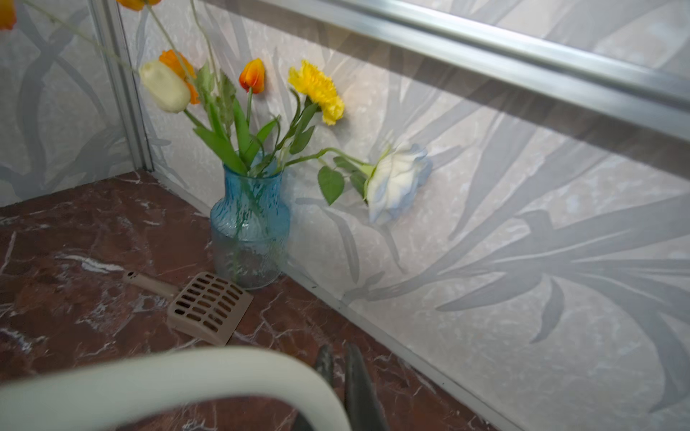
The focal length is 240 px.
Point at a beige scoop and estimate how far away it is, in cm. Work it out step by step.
Location: (207, 309)
Endpoints: (130, 271), (238, 322)
Apparent size = sqrt((238 - 130)^2 + (322 - 271)^2) = 119 px
Actual size: about 19.0 cm
Distance = focal length * actual size / apparent size = 240 * 19.0 / 119 = 38.3 cm
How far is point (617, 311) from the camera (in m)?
0.259
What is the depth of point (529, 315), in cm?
30.7
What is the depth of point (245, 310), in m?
0.385
